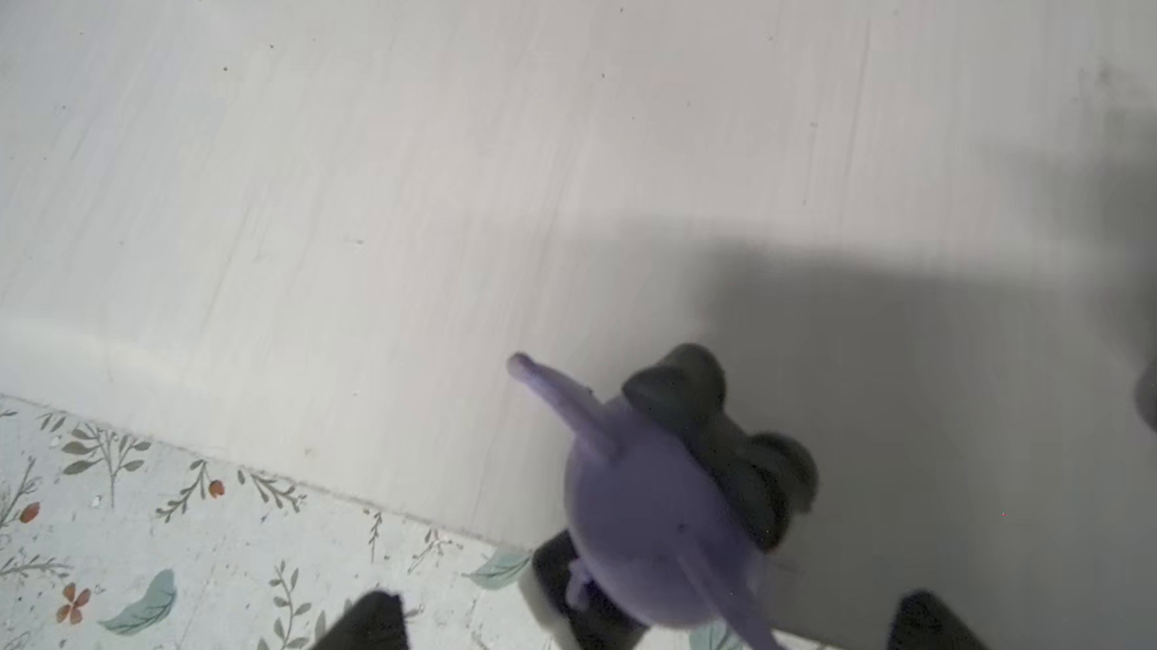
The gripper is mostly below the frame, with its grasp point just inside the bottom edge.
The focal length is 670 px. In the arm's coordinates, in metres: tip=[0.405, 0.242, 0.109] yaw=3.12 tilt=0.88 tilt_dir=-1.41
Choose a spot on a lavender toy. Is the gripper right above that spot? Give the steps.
Lavender toy: pixel (686, 495)
Spot straight below the gripper: (641, 627)
Gap right in the picture ≈ 0.009 m
Gap up in the picture ≈ 0.016 m
Picture right, in the arm's axes = (cos(yaw), sin(yaw)) = (cos(3.12), sin(3.12)) = (-1.000, 0.022)
Picture up, in the arm's axes = (-sin(yaw), cos(yaw)) = (-0.022, -1.000)
Move = gap right * picture right + gap up * picture up = 0.009 * (-1.000, 0.022) + 0.016 * (-0.022, -1.000) = (-0.009, -0.016) m
Goal = tip + move = (0.405, 0.242) + (-0.009, -0.016) = (0.396, 0.226) m
Distance to move = sqrt((-0.009)^2 + (-0.016)^2) = 0.018 m
Lined up (within 0.02 m)? 0.018 < 0.02, so yes
